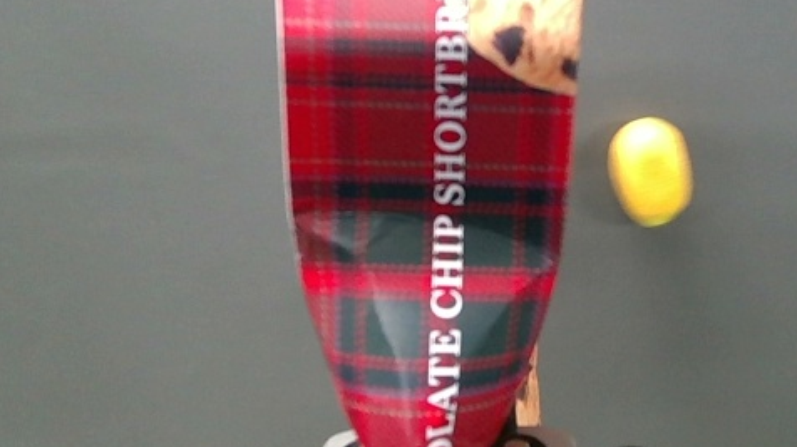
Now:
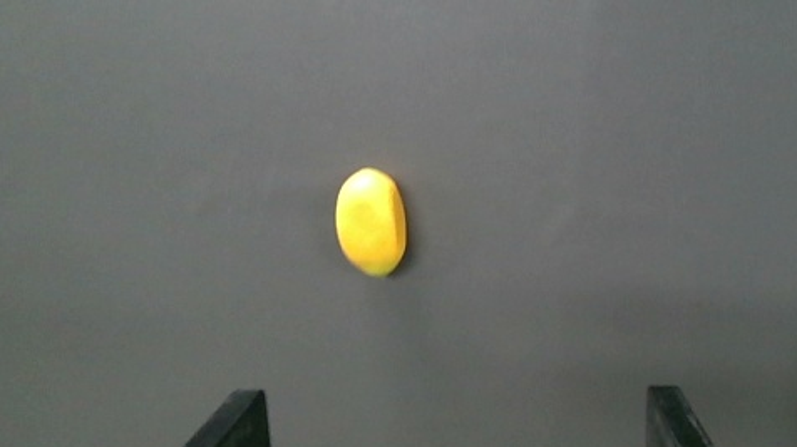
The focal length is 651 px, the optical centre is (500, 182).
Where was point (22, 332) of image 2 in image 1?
[284, 323]
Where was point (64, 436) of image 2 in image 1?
[338, 416]
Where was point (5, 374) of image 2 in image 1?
[271, 365]
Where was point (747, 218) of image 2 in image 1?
out of view
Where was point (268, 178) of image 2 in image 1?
hidden
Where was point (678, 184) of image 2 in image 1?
out of view
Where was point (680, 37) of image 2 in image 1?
out of view
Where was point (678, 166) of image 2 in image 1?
out of view
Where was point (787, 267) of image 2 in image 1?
out of view
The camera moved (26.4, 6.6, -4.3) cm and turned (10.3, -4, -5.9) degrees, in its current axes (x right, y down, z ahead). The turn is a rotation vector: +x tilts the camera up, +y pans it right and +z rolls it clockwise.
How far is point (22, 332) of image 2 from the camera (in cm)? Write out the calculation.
In image 1: (284, 323)
Lens distortion: small
With the camera's turn undone = (284, 323) rotated by (-10.3, 4, 5.9) degrees = (304, 425)
Disparity in x = 304 - 22 = 282 px
Pixels from centre = 304 - 500 = -196 px
Depth = (focal length * move right - pixels from centre * move ahead) / disparity = (651 * 26.4 - (-196) * (-4.3)) / 282 = (17186.4 - 842.8) / 282 = 16343.6 / 282 = 58.0 cm
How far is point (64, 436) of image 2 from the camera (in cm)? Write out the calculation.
In image 1: (338, 416)
Lens distortion: small
With the camera's turn undone = (338, 416) rotated by (-10.3, 4, 5.9) degrees = (343, 536)
Disparity in x = 343 - 64 = 279 px
Pixels from centre = 343 - 500 = -157 px
Depth = (focal length * move right - pixels from centre * move ahead) / disparity = (651 * 26.4 - (-157) * (-4.3)) / 279 = (17186.4 - 675.1) / 279 = 16511.3 / 279 = 59.2 cm
